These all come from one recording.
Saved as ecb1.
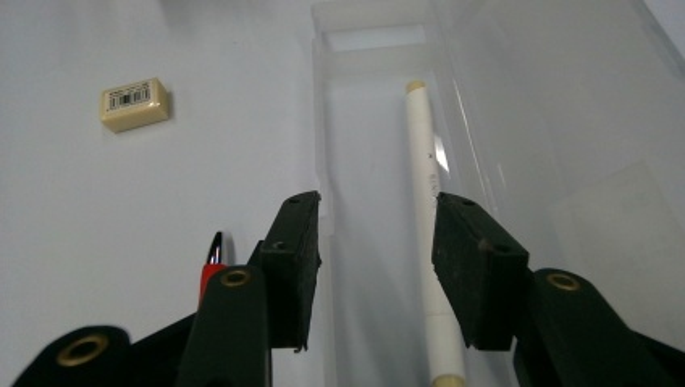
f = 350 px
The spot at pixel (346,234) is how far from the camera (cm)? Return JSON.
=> {"result_cm": 16.4}
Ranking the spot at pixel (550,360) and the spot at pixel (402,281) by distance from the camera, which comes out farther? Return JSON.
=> {"result": "spot at pixel (402,281)"}
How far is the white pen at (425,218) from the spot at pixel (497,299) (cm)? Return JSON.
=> {"result_cm": 8.0}
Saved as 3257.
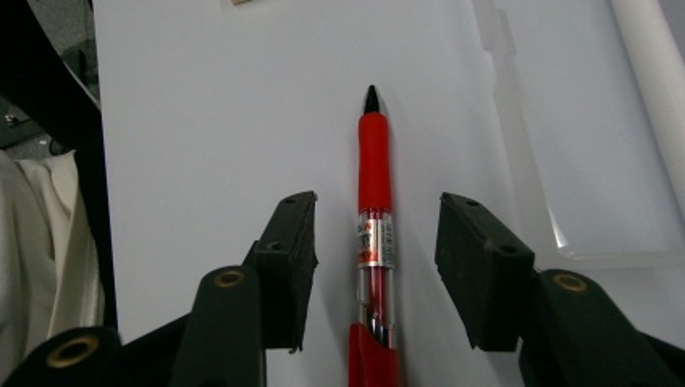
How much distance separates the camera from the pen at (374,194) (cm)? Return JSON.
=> {"result_cm": 12.1}
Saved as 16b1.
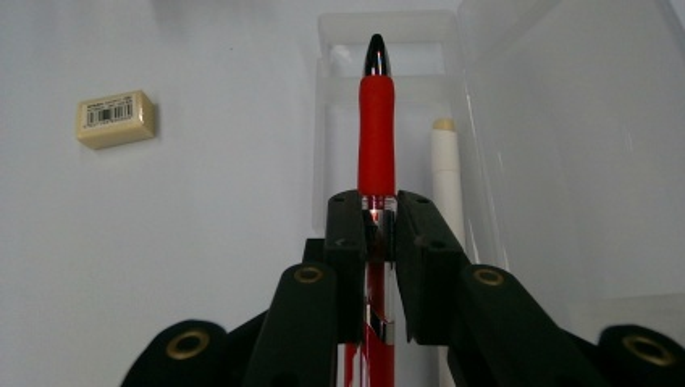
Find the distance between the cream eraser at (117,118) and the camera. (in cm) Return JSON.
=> {"result_cm": 17.3}
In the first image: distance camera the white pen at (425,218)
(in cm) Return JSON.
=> {"result_cm": 14.9}
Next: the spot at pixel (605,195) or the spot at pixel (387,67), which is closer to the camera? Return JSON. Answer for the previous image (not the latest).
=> {"result": "spot at pixel (605,195)"}
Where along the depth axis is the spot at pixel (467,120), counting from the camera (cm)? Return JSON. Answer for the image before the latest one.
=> {"result_cm": 13.7}
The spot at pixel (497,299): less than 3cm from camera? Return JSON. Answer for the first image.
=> {"result": false}
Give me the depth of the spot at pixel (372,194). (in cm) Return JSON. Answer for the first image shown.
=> {"result_cm": 17.2}
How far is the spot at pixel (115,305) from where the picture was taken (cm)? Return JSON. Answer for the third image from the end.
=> {"result_cm": 15.7}
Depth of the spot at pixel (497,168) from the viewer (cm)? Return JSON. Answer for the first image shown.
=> {"result_cm": 17.4}
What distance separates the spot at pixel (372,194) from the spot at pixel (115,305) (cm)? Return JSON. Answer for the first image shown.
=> {"result_cm": 12.8}
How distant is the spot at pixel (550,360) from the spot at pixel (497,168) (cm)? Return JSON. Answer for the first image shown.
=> {"result_cm": 13.0}
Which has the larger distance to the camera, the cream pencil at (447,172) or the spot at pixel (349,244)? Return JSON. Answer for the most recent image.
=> {"result": "cream pencil at (447,172)"}
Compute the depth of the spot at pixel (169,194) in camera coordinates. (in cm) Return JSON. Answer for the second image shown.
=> {"result_cm": 14.5}
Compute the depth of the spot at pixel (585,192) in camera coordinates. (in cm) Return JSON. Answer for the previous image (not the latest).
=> {"result_cm": 12.0}
